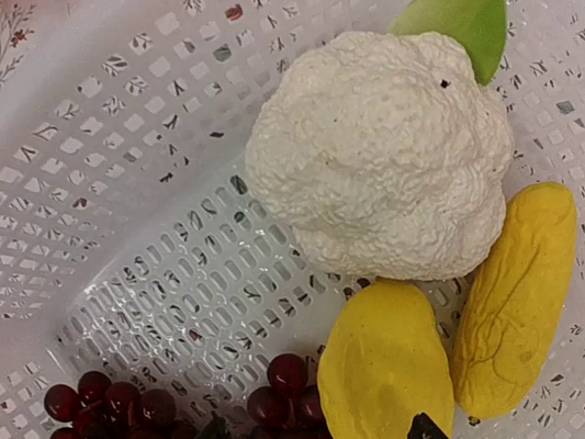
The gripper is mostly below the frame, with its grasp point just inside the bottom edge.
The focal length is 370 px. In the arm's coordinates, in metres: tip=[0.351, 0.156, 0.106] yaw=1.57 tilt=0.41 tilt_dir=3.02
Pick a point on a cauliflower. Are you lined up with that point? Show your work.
Cauliflower: pixel (379, 150)
Going straight down, the gripper lands at: (307, 336)
Offset right in the image ~ 0.022 m
Offset up in the image ~ 0.079 m
Image right, in the arm's axes = (cos(yaw), sin(yaw)) = (cos(1.57), sin(1.57)) = (0.001, 1.000)
Image up, in the arm's axes = (-sin(yaw), cos(yaw)) = (-1.000, 0.001)
Move = offset right * image right + offset up * image up = 0.022 * (0.001, 1.000) + 0.079 * (-1.000, 0.001) = (-0.079, 0.022) m
New position = tip + move = (0.351, 0.156) + (-0.079, 0.022) = (0.272, 0.178) m
Length of the move = sqrt((-0.079)**2 + 0.022**2) = 0.082 m
Lined up (within 0.02 m)? 0.082 >= 0.02, so no
